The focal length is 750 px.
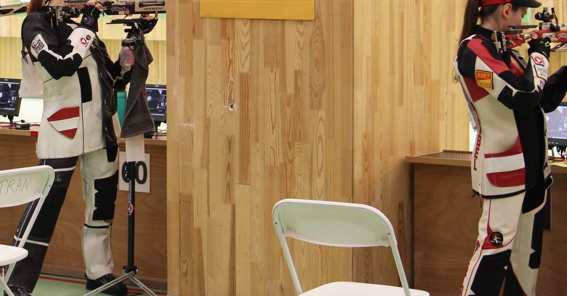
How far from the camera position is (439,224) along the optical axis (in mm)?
3777

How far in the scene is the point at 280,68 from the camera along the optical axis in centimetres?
359

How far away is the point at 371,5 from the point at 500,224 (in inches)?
45.7

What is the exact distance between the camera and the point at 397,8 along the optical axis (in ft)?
12.3

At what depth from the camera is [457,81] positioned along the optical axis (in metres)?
3.39

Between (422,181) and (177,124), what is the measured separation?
4.20ft

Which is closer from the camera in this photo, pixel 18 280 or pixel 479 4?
pixel 479 4

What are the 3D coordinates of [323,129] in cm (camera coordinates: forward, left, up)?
(353, -19, 9)

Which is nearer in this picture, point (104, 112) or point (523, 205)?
point (523, 205)

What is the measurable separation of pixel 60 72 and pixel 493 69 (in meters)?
2.16

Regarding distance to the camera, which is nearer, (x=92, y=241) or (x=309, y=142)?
(x=309, y=142)

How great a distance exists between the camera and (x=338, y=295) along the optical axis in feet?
8.33

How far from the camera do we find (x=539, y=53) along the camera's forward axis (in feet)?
10.4

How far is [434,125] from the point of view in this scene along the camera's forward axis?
162 inches

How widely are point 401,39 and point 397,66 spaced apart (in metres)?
0.14

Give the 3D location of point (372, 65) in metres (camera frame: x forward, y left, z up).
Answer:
(3.58, -0.42, 0.39)

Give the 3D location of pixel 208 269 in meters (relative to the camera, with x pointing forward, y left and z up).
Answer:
(3.84, 0.39, -0.63)

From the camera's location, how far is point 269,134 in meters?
3.64

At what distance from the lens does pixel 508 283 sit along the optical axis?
11.1ft

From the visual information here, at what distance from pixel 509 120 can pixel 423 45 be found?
3.08 feet

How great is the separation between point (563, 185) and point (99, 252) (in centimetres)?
253
